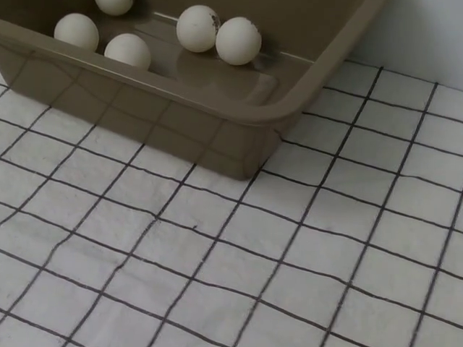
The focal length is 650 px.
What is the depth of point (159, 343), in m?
0.42
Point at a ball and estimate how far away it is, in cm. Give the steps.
Pixel: (239, 35)
Edges: (221, 58), (254, 25)
Apparent span = √((254 - 221)² + (58 - 25)²) = 47 px
Real span ≈ 4.0 cm
Distance from the camera = focal length × real span / apparent span = 650 × 4.0 / 47 = 55.3 cm
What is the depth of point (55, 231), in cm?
48.4
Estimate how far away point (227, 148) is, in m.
0.48
